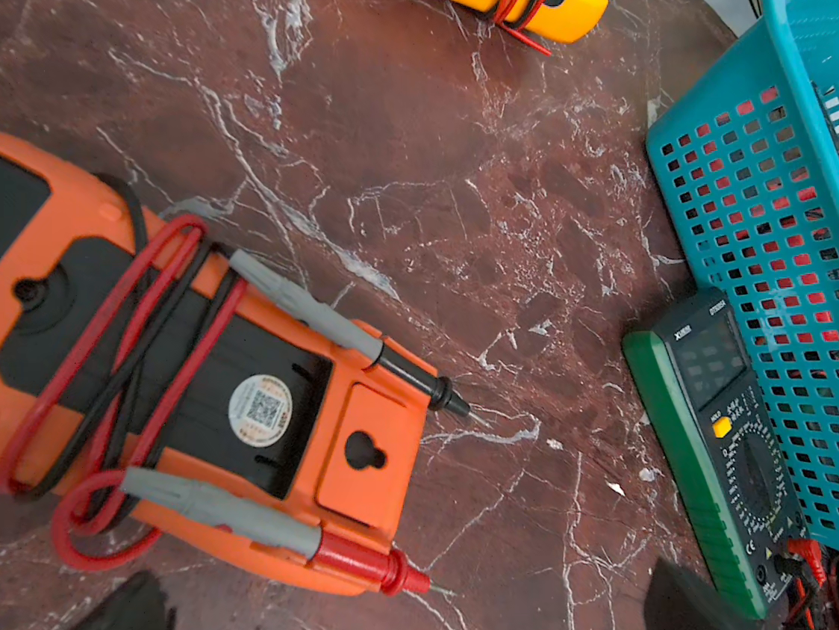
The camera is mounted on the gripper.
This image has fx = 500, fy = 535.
(1) How far do I need to slide sideways to line up with the basket located at (x=811, y=158) (cm)? Tell me briefly.
Solution: Estimate: 20.4 cm right.
(2) What depth would a depth sensor at the camera report for the green-edged multimeter located at (x=691, y=370) (cm)? Answer in a sentence.
Solution: I'd say 28.9 cm.
(3) How far laterally do the gripper fingers have to travel to be aligned with the green-edged multimeter located at (x=691, y=370) (cm)? Answer in a sentence.
Solution: That's 16.2 cm right.
(4) how far is the basket located at (x=811, y=158) off the gripper line vertically in the hand cam
(in cm) Tell me briefly.
Solution: Should be 3.4 cm up.
(5) Would the basket located at (x=811, y=158) remain out ahead of the end effector after it moves 11 cm forward? Write 1 for yes and 0 for no.
Solution: 1
